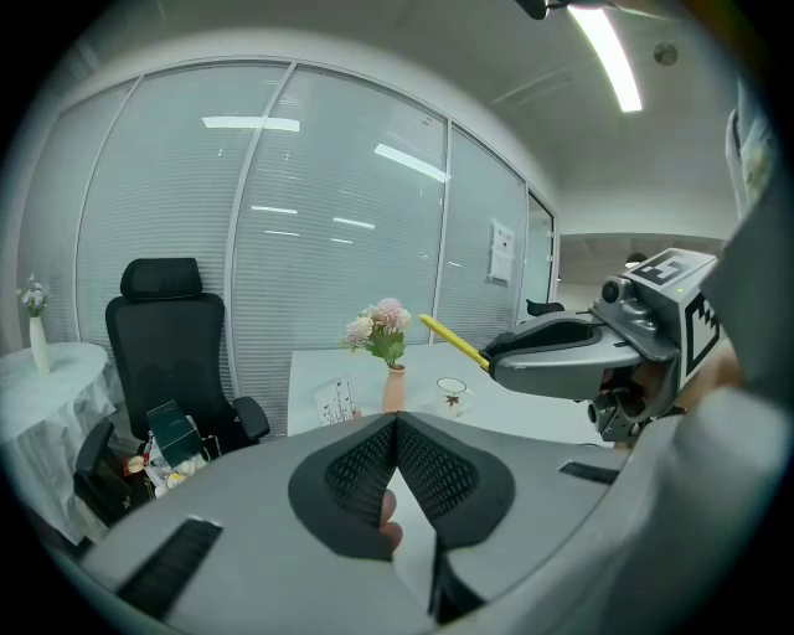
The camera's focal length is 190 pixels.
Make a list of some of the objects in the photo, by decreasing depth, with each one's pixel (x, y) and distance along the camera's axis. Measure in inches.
1. white paper notice: [503, 258]; 57.3 in
2. black office chair: [535, 309]; 51.8 in
3. white tablecloth: [496, 408]; 19.9 in
4. pink vase: [393, 395]; 18.2 in
5. white mug: [452, 397]; 17.1 in
6. pink flower bouquet: [379, 329]; 16.4 in

